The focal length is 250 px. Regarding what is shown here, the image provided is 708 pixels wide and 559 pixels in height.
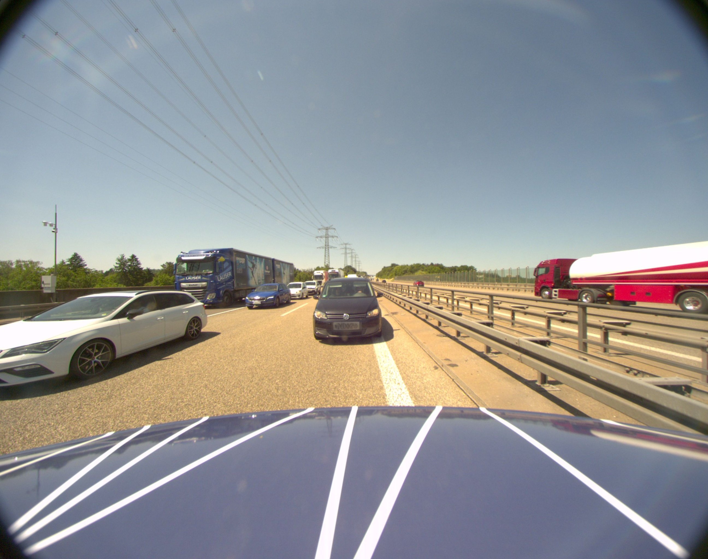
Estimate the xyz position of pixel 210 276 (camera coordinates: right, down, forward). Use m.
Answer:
(-8.53, -0.37, 14.65)

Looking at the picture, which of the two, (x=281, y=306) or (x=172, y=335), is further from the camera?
(x=281, y=306)

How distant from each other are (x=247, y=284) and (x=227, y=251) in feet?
10.7

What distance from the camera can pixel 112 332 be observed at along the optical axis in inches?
180

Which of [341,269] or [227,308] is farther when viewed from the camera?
[341,269]

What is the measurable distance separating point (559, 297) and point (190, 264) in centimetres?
2643

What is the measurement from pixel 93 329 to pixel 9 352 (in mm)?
903

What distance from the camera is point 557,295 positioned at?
1897cm

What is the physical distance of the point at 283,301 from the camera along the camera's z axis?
51.8 feet

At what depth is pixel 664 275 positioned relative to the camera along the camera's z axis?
12335mm

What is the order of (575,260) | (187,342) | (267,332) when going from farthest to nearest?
1. (575,260)
2. (267,332)
3. (187,342)

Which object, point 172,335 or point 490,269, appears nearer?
point 172,335

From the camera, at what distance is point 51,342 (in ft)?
12.6

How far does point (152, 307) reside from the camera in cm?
574

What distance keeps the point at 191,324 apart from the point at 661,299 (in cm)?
2041

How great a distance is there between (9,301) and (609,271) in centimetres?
3229

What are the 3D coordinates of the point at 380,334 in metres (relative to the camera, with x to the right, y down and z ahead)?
(0.61, 1.28, 6.13)

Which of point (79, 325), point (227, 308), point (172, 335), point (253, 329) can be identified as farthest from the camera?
point (227, 308)

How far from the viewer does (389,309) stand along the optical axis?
12.5m

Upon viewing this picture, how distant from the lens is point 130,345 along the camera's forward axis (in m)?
4.89

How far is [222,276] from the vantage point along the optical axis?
15668 mm

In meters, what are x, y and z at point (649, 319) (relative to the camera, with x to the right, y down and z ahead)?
(13.17, 1.66, 11.13)

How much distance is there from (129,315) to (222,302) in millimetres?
10561
